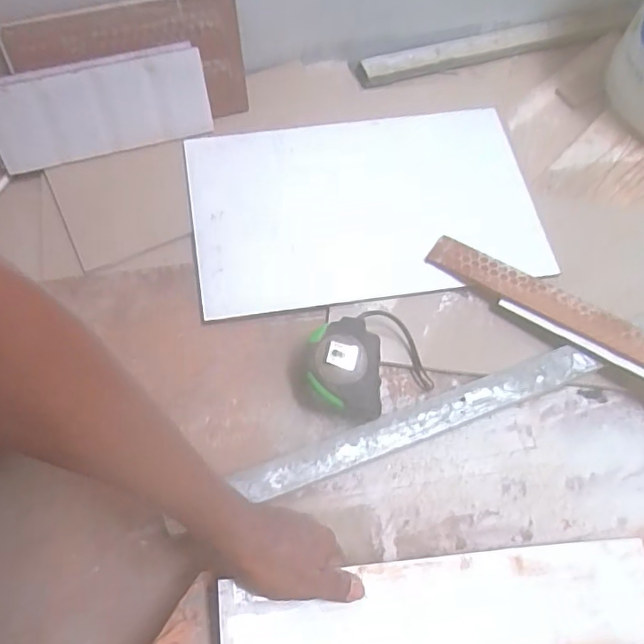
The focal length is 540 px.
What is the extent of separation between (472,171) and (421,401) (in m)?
0.271

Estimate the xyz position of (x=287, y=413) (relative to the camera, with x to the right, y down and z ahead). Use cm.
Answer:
(-3.6, 9.5, 54.1)

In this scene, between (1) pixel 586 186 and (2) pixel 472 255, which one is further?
(1) pixel 586 186

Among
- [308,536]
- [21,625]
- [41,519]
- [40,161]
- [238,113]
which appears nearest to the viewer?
[308,536]

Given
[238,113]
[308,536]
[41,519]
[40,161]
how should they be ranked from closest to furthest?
[308,536] < [41,519] < [40,161] < [238,113]

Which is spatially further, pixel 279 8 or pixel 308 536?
pixel 279 8

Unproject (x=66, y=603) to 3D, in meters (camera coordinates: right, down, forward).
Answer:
(-0.232, 0.256, 0.451)

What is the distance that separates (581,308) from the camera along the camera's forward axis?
57.5 cm

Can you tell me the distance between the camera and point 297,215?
62.6 cm

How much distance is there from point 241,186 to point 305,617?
18.40 inches

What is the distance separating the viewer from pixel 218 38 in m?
0.636

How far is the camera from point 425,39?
0.795 meters

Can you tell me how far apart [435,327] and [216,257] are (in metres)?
0.254

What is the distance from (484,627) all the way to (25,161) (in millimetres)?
685

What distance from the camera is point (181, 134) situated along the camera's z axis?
66.8cm

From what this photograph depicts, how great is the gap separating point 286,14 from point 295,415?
1.612ft

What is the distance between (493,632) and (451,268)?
0.358 m

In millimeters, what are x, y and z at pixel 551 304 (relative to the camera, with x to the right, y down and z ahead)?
(238, -16, 580)

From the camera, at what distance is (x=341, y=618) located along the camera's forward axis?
1.315ft

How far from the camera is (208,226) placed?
0.621 metres

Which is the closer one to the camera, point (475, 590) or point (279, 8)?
point (475, 590)

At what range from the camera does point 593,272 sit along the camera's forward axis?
64.9 centimetres

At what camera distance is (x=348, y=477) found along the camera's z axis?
0.518 meters
